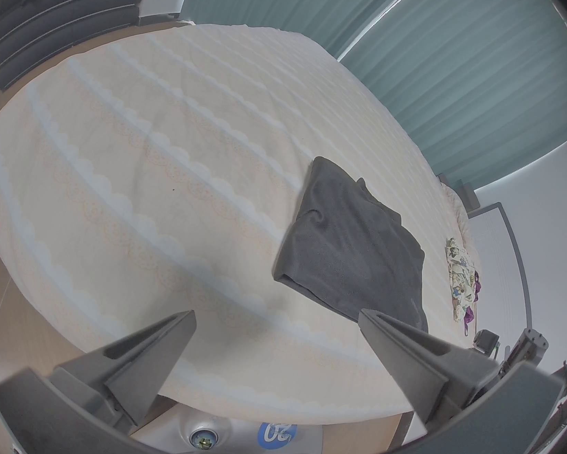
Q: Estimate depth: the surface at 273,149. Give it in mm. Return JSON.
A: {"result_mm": 230}
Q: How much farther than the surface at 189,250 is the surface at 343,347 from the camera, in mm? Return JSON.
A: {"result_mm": 47}
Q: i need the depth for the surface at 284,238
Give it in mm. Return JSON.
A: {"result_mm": 192}
